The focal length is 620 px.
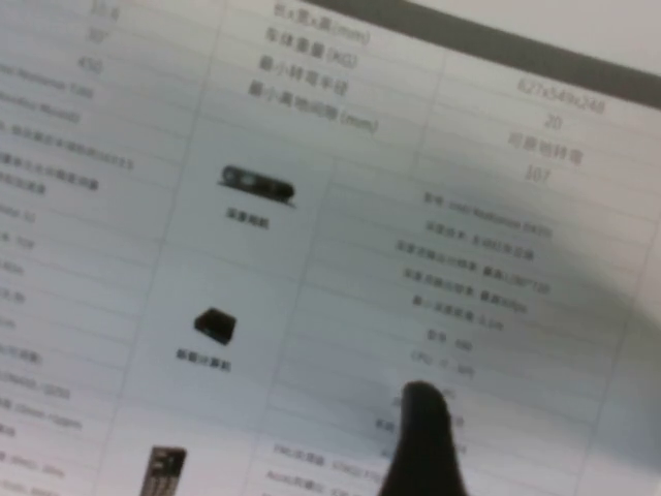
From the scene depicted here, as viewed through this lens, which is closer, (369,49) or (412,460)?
(412,460)

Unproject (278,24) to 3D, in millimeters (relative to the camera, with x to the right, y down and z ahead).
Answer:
(-10, -46, 123)

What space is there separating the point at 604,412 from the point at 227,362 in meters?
0.077

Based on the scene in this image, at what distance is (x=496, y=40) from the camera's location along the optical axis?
12.3 cm

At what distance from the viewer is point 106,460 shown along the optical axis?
0.129 metres

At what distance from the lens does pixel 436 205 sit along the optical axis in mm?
125

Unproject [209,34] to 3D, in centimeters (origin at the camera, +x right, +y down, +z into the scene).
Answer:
(-2.3, -4.4, 12.3)

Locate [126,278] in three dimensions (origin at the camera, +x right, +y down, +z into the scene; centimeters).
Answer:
(-4.0, 0.3, 12.6)

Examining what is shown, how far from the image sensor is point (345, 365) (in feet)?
0.417

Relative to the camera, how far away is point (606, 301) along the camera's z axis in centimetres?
12.6

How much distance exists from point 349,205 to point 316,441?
0.049 m

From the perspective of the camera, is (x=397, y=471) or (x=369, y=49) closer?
(x=397, y=471)

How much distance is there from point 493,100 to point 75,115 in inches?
3.23

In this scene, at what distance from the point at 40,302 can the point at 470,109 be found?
3.69 inches

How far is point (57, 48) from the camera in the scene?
0.124 metres

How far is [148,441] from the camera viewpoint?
12.8cm

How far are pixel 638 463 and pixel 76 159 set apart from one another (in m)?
0.128

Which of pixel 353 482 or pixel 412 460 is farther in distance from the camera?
pixel 353 482

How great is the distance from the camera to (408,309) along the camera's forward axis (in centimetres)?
12.6

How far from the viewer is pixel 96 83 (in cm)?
12.4
